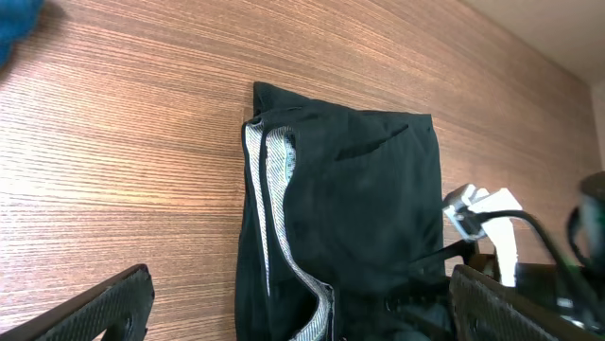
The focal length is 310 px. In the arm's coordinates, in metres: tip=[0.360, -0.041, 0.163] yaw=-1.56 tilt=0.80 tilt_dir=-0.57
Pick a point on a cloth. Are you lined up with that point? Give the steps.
Cloth: pixel (343, 221)
Spot straight below the gripper: (192, 248)
Error right in the image ~ 0.146 m
Error up in the image ~ 0.024 m
Image right, in the arm's axes = (cos(yaw), sin(yaw)) = (cos(-1.56), sin(-1.56)) = (0.011, -1.000)
Image up, in the arm's axes = (-sin(yaw), cos(yaw)) = (1.000, 0.011)
Move = error right * image right + error up * image up = 0.146 * (0.011, -1.000) + 0.024 * (1.000, 0.011) = (0.026, -0.146) m
Goal = tip + move = (0.360, -0.041) + (0.026, -0.146) = (0.386, -0.187) m
Length of the move = sqrt(0.026**2 + (-0.146)**2) = 0.148 m
Lined up (within 0.02 m)? 0.148 >= 0.02, so no
